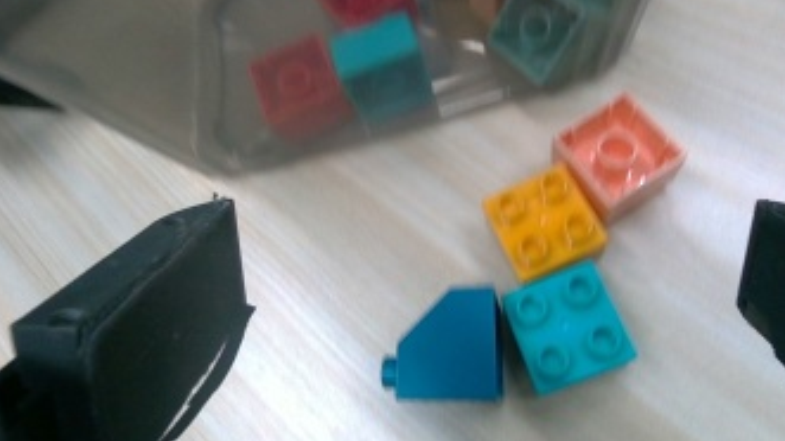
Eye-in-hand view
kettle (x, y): not in frame
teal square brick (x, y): 565,323
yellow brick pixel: 541,219
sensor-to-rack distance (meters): not found
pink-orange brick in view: true
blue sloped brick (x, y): 454,349
